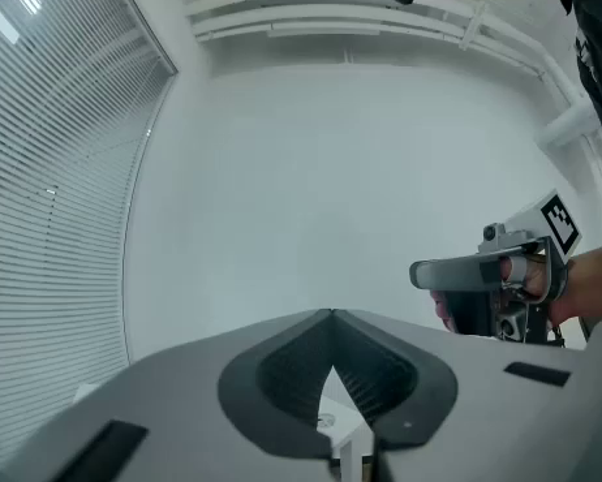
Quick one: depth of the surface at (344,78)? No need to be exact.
About 104 cm from the camera.

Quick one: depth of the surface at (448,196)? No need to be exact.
About 86 cm from the camera.

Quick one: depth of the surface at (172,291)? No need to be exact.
About 102 cm from the camera.

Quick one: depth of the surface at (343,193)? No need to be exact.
About 96 cm from the camera.

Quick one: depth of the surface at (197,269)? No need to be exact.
About 103 cm from the camera.

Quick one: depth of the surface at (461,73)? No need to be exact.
About 90 cm from the camera.

